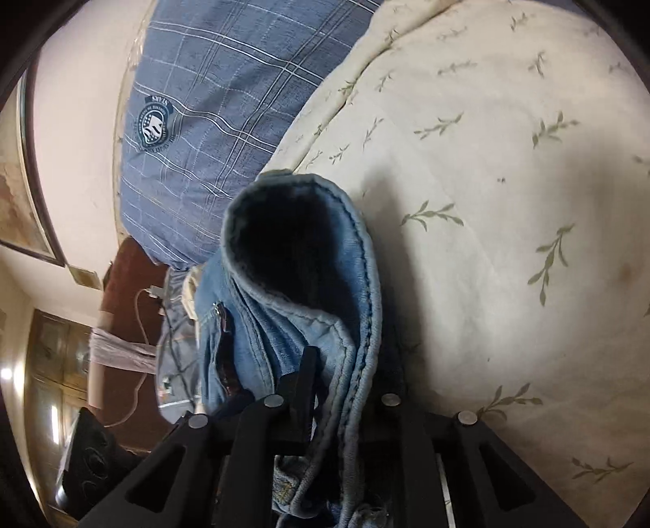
Guess how far pixel (448, 152) is from the lens. Use centimetres. Tell me briefly.
8.7 cm or so.
What depth does the camera see pixel (187, 379) at (centimetres)? Tell me briefly.
About 53.2 cm.
I want to know how far pixel (150, 262) is from the camera. Use centimetres. Tell me briefly.
It's about 99.8 cm away.
I'd like the distance from the camera to pixel (250, 93). Use centimetres. Tell me briefly.
Approximately 30.0 cm.
please estimate depth for pixel (396, 354)
Use centimetres. Tell me briefly.
Somewhere near 9.8 cm.
Estimate the real-world distance between pixel (180, 374) and pixel (448, 152). Use centimetres. Tell me briefly.
They're about 70.3 cm apart.
